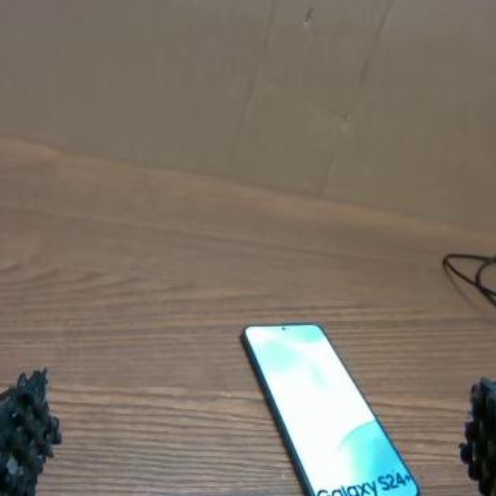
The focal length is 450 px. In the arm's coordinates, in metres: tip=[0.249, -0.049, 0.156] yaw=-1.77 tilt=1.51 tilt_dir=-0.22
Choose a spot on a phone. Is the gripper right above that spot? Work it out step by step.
Phone: at (349, 463)
Where the gripper would land: below the image
Error right in the image ≈ 0.112 m
Error up in the image ≈ 0.112 m
Image right, in the arm's axes = (cos(yaw), sin(yaw)) = (cos(-1.77), sin(-1.77)) = (-0.198, -0.980)
Image up, in the arm's axes = (-sin(yaw), cos(yaw)) = (0.980, -0.198)
Move = error right × image right + error up × image up = 0.112 × (-0.198, -0.980) + 0.112 × (0.980, -0.198) = (0.088, -0.132) m
New position = tip + move = (0.249, -0.049) + (0.088, -0.132) = (0.337, -0.181) m
Distance to move = √(0.088² + (-0.132)²) = 0.159 m
Lined up (within 0.02 m)? 0.159 ≥ 0.02, so no
